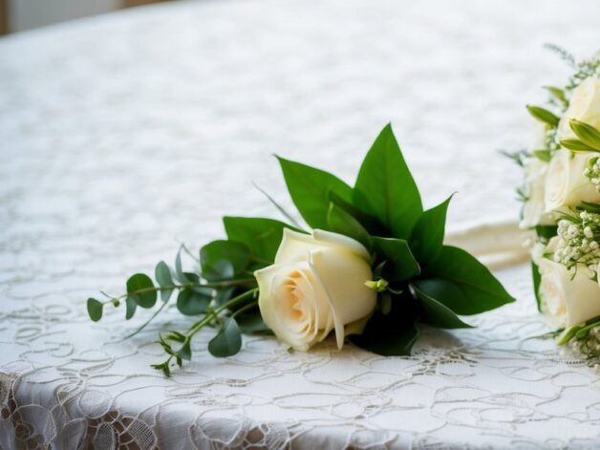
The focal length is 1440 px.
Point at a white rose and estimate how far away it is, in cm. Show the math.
Location: (315, 288)
Opposite edges: (272, 331), (359, 244)
Size in the image = sqrt((359 - 272)**2 + (331 - 244)**2) = 123 px
Actual size ~ 5.9 cm
Depth = focal length * actual size / size in the image = 1440 * 5.9 / 123 = 69.1 cm
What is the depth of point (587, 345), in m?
0.70
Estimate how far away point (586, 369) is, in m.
0.69
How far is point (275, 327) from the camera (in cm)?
69.9
